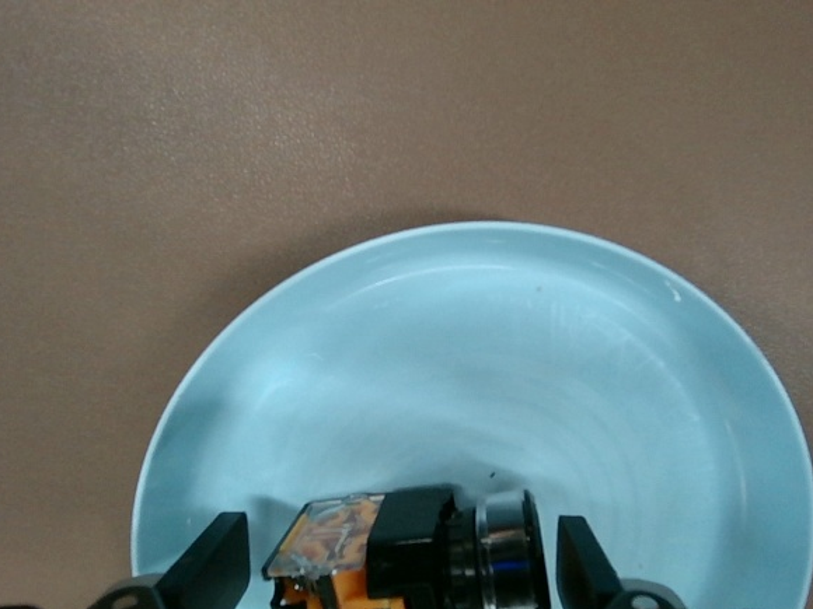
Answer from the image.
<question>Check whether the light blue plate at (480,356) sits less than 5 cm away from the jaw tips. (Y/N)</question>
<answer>N</answer>
